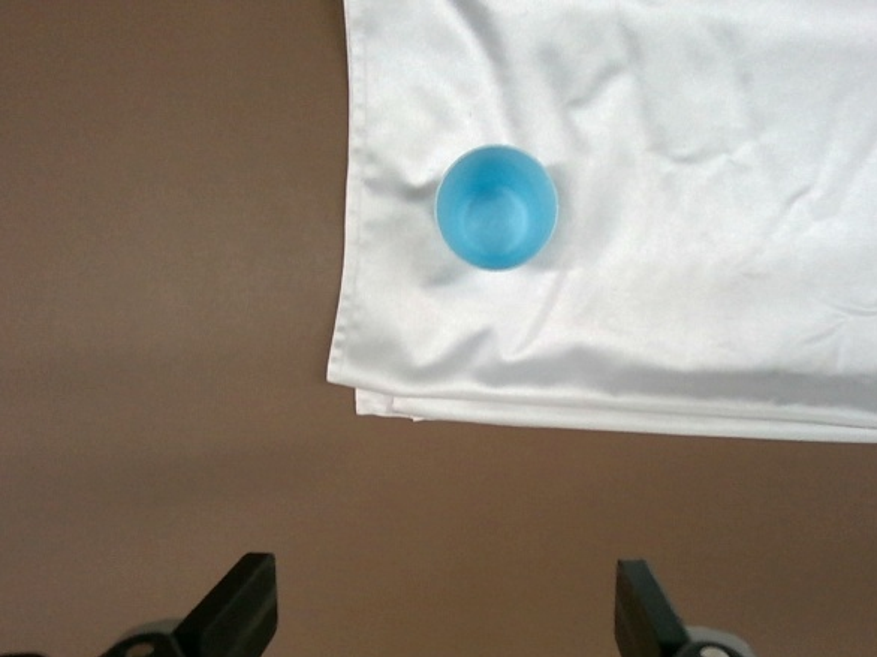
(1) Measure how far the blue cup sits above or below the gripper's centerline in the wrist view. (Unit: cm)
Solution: About 16.1 centimetres up.
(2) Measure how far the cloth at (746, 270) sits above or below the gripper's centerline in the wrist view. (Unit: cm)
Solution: About 11.0 centimetres up.
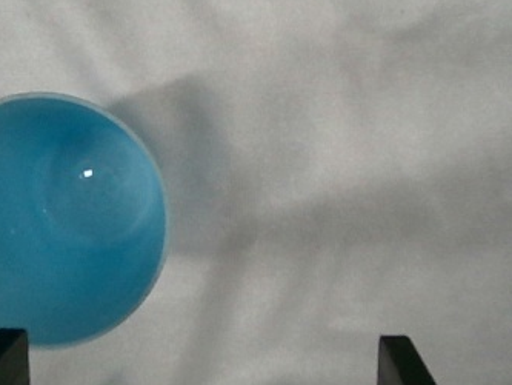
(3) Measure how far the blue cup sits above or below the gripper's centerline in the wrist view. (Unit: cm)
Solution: About 1.9 centimetres up.
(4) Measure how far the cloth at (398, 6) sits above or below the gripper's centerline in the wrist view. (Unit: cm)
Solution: About 10.9 centimetres up.
